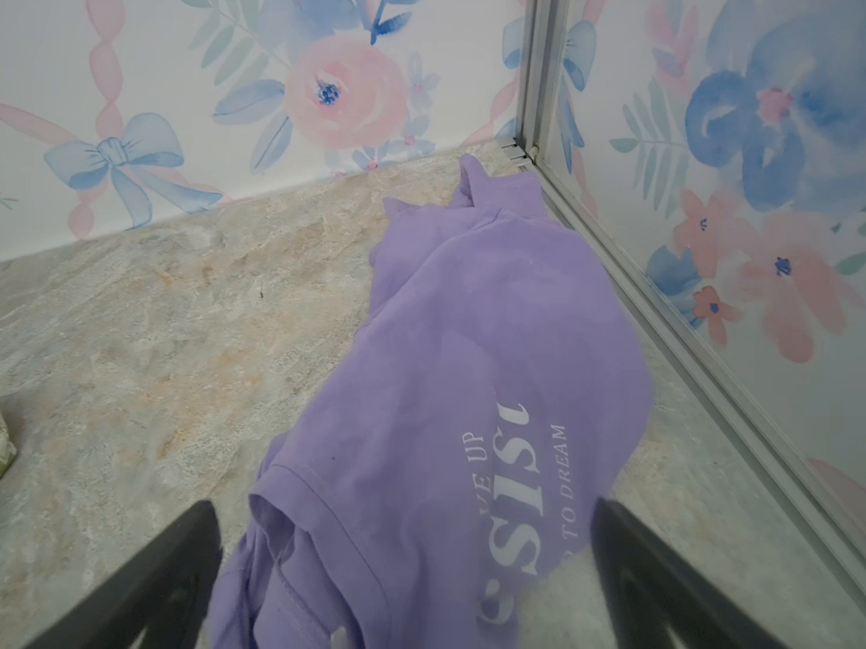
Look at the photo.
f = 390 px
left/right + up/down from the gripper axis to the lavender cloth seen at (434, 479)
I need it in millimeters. 16 millimeters right / 87 millimeters down.
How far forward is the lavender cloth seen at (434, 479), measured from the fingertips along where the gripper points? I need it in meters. 0.083 meters.
